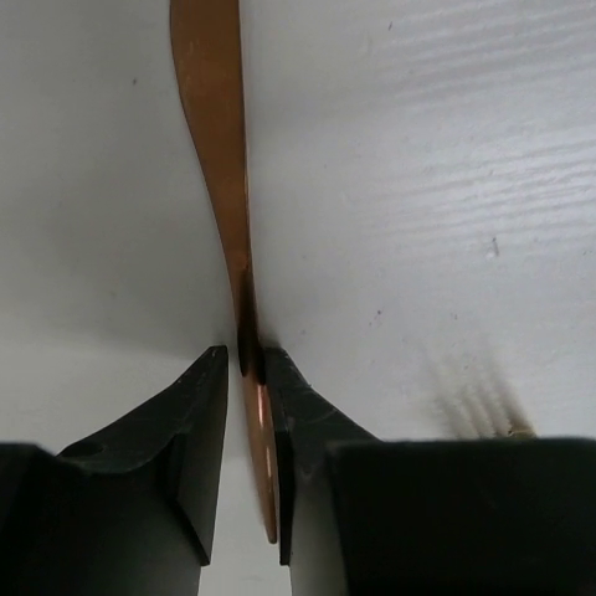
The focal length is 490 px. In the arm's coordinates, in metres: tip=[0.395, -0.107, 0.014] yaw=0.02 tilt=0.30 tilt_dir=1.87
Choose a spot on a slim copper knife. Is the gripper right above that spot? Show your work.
Slim copper knife: at (204, 25)
Where the gripper would land: (242, 357)
Offset right in the picture ≈ -0.005 m
Offset up in the picture ≈ 0.090 m
Picture right, in the arm's axes = (cos(yaw), sin(yaw)) = (cos(0.02), sin(0.02)) = (1.000, 0.020)
Picture up, in the arm's axes = (-sin(yaw), cos(yaw)) = (-0.020, 1.000)
Move = offset right × picture right + offset up × picture up = -0.005 × (1.000, 0.020) + 0.090 × (-0.020, 1.000) = (-0.007, 0.090) m
New position = tip + move = (0.395, -0.107) + (-0.007, 0.090) = (0.388, -0.017) m
Length of the move = √((-0.007)² + 0.090²) = 0.090 m
Lined up (within 0.02 m)? 0.090 ≥ 0.02, so no
